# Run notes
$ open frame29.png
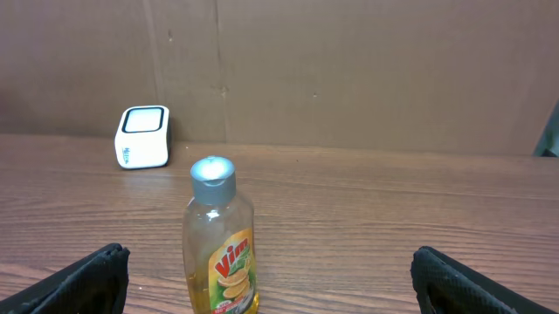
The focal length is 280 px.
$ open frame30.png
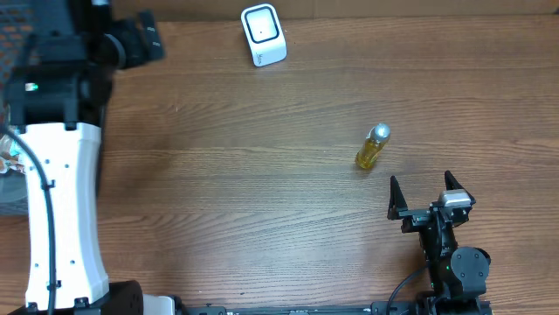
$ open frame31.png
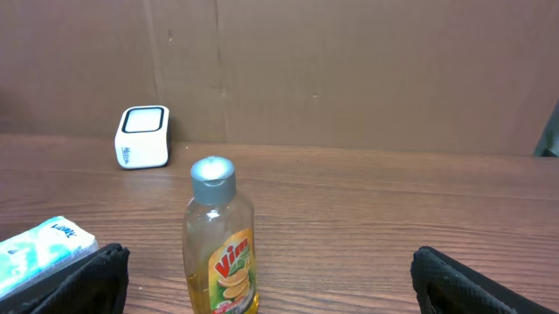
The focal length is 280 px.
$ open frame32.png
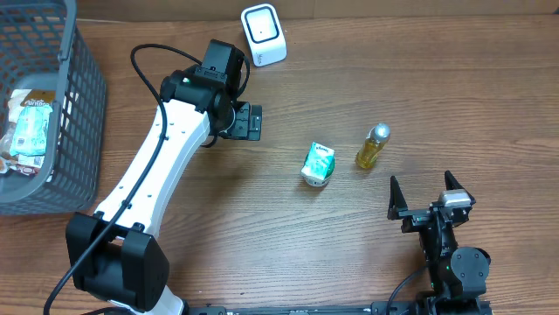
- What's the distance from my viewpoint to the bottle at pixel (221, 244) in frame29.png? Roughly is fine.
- Approximately 21 cm.
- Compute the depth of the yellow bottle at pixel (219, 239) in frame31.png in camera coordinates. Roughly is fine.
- Approximately 21 cm.
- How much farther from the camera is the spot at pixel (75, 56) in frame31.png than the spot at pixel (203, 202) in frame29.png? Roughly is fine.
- 40 cm.
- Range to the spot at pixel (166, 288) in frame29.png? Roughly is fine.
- Approximately 30 cm.
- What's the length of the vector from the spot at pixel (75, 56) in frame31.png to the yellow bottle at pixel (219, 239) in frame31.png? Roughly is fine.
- Approximately 62 cm.
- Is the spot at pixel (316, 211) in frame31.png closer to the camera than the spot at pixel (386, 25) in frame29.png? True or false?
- True.
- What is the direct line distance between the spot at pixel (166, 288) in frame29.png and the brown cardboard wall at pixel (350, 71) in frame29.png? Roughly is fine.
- Approximately 48 cm.
